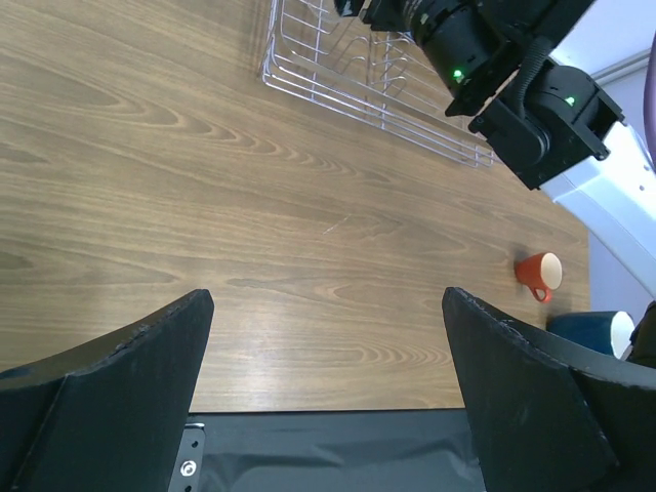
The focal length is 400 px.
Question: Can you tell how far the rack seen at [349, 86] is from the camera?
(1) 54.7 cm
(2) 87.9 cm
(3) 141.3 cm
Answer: 1

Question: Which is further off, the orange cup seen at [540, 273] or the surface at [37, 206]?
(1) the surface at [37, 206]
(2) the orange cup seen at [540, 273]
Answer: 2

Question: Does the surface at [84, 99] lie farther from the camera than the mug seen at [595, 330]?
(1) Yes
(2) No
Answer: 2

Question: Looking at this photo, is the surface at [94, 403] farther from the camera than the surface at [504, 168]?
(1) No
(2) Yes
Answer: 1

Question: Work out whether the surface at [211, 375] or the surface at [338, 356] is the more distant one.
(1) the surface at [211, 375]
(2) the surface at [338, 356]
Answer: 2

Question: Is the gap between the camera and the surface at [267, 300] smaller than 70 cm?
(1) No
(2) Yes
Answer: 2

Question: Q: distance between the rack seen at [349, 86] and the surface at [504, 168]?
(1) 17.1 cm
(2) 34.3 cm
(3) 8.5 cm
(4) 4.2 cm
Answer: 2

